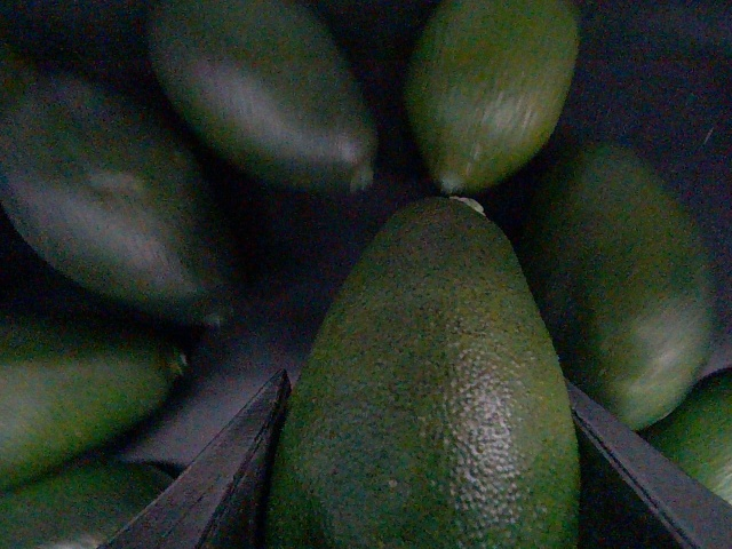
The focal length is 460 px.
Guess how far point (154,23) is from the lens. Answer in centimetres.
14.2 centimetres

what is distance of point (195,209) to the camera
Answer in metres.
0.138 metres

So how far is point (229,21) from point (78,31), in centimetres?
8.5 centimetres

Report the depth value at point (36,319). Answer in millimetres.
136 millimetres

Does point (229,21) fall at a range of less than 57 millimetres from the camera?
nope

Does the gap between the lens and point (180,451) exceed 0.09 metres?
yep

